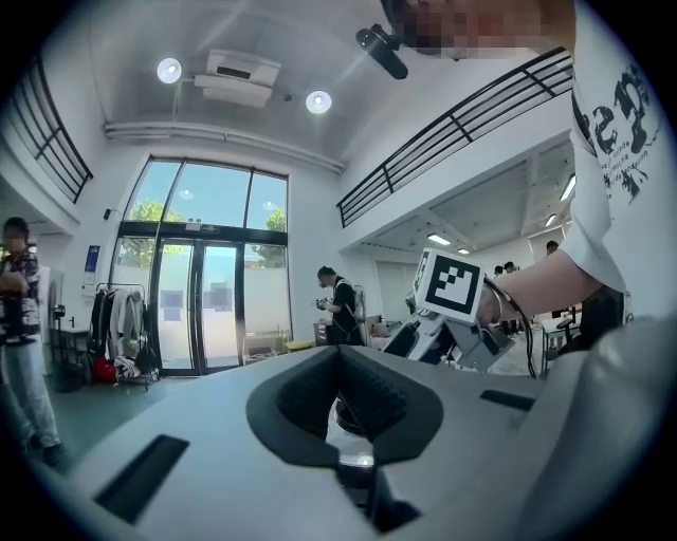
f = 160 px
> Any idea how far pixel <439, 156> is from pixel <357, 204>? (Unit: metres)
about 2.430 m
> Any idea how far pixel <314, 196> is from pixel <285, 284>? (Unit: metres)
about 2.852 m
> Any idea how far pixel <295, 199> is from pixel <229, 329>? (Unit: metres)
about 3.865 m
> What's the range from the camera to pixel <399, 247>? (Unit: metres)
about 5.548 m
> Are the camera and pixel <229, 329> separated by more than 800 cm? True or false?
false
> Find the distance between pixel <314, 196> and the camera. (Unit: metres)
about 4.668 m
